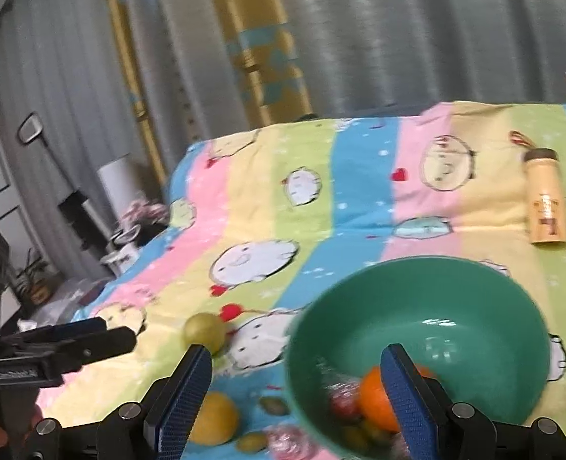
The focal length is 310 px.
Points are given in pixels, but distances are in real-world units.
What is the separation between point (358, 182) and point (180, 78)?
2.939 feet

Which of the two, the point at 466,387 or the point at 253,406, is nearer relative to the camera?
the point at 466,387

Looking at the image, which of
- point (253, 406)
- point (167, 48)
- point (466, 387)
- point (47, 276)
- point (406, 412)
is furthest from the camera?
point (47, 276)

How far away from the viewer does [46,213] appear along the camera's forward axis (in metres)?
1.762

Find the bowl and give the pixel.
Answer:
[426, 276]

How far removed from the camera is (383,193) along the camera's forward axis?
0.525 metres

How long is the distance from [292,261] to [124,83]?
1.238m

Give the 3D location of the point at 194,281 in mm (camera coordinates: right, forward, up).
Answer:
(-161, 545, -91)

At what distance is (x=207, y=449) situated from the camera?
0.763ft

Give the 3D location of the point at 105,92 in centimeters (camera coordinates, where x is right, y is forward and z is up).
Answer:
(-84.4, 121.5, 68.3)

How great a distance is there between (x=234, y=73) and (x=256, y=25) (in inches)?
8.24

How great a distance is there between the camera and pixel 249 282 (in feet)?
1.621

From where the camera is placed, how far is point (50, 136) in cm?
144.2

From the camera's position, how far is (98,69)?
3.831ft

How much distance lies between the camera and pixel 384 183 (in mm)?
516

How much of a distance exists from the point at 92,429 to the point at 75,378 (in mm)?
451

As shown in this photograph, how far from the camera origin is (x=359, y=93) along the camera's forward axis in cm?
88.4

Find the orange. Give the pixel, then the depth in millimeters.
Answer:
(376, 403), 190 millimeters
